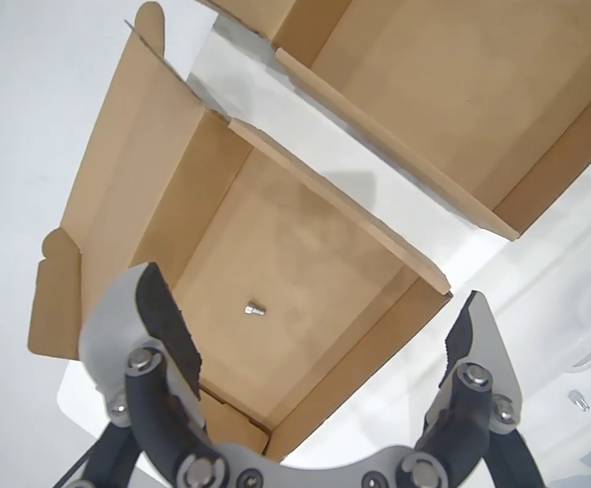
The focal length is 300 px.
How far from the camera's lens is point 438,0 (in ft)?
0.77

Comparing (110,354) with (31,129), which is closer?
(110,354)

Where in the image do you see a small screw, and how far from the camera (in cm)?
(578, 400), 27.2 cm

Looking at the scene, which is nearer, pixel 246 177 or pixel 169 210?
pixel 169 210

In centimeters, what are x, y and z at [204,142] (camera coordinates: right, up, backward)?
(-7.2, 8.0, -24.8)

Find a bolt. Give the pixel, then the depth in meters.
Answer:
(255, 309), 0.326 meters

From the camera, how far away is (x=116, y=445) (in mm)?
77

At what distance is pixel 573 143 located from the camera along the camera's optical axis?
8.19 inches

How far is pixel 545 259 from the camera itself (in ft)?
0.84

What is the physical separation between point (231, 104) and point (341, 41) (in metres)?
0.11

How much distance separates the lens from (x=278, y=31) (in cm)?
20.6

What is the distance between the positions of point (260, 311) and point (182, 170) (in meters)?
0.16

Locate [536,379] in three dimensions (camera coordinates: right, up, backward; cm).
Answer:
(25.8, -14.2, -27.9)

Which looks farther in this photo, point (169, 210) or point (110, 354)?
point (169, 210)

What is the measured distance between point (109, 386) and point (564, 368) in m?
0.39

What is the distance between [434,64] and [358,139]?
8.2 cm

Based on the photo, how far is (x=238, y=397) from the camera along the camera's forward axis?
361 mm

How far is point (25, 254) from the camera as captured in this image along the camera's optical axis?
124.9cm

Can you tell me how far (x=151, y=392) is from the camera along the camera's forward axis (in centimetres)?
7.4
